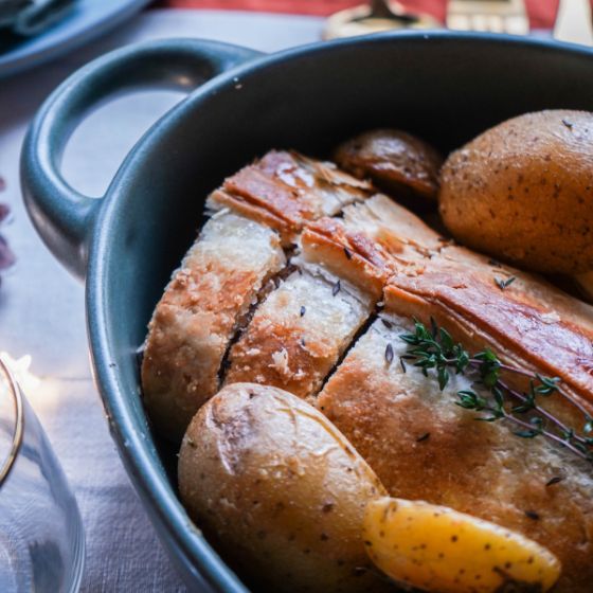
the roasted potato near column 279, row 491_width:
4cm
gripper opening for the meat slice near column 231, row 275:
4cm
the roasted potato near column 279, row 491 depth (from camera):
33cm
